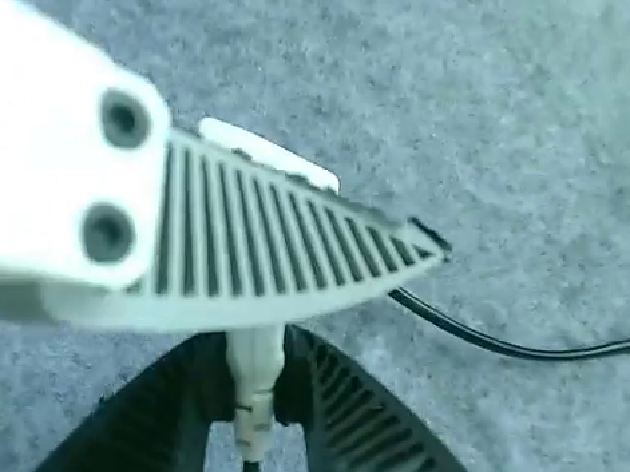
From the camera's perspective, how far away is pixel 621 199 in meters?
0.209

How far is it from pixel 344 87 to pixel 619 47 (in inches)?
4.00

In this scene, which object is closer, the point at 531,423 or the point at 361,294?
the point at 361,294

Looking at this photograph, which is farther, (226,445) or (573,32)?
(573,32)

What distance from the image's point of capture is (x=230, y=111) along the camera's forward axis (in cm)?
20.5

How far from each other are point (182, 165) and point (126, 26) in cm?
16.8

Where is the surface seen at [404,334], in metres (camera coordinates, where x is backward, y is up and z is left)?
(-0.195, -0.032, -0.029)

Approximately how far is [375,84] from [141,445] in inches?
6.06

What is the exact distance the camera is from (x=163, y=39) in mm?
209

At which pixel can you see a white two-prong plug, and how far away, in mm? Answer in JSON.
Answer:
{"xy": [253, 399], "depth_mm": 117}

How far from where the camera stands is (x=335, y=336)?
0.193 m

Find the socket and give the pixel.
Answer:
(258,155)

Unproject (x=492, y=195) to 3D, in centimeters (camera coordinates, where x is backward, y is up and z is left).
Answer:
(-20.6, 1.4, -6.0)

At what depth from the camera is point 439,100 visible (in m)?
0.212

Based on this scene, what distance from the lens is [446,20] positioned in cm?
21.8

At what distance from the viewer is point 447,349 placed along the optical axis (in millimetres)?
195

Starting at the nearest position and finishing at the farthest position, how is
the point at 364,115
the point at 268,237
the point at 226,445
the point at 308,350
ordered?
the point at 268,237, the point at 308,350, the point at 226,445, the point at 364,115

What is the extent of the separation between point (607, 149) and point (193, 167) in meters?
0.190

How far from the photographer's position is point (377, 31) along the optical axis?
0.705 feet
